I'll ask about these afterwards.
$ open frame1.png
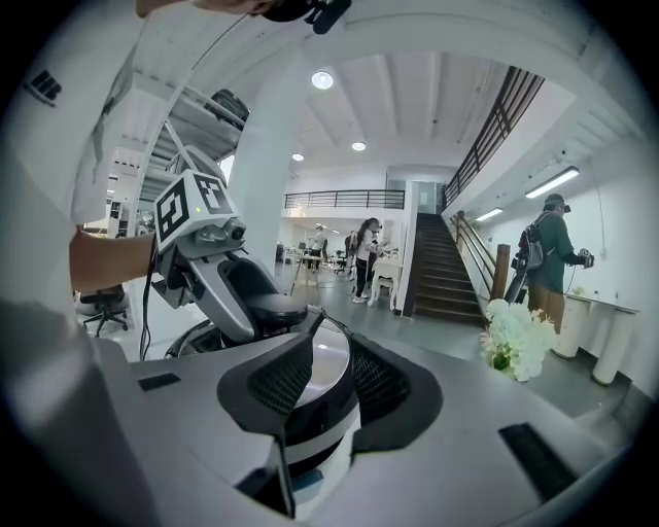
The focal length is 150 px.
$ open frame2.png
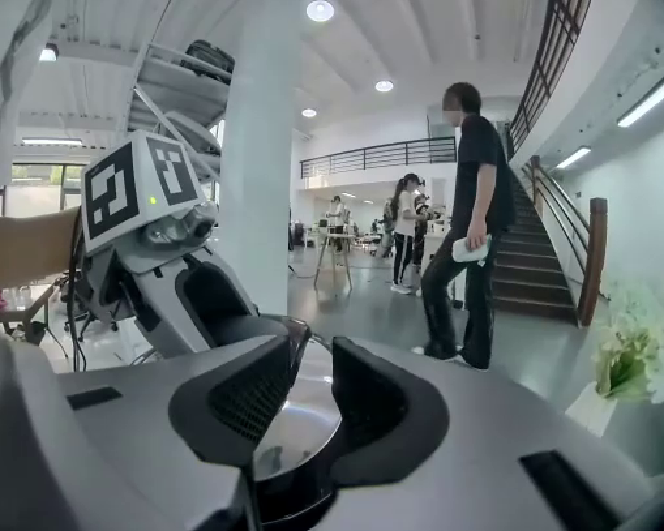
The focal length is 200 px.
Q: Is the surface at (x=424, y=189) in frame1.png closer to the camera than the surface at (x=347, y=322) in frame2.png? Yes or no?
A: no
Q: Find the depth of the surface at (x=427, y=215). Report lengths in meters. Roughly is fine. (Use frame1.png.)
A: 5.3 m
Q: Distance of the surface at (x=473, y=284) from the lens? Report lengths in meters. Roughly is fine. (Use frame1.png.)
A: 2.4 m
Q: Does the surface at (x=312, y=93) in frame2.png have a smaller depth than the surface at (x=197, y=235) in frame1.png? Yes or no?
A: no
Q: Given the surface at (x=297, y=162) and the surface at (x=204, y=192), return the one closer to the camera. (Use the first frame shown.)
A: the surface at (x=204, y=192)
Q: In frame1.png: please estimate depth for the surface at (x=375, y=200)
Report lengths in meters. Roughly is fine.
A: 6.2 m
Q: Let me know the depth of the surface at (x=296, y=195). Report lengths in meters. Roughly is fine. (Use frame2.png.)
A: 7.2 m
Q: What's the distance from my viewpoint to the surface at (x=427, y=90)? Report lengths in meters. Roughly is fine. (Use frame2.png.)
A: 4.6 m
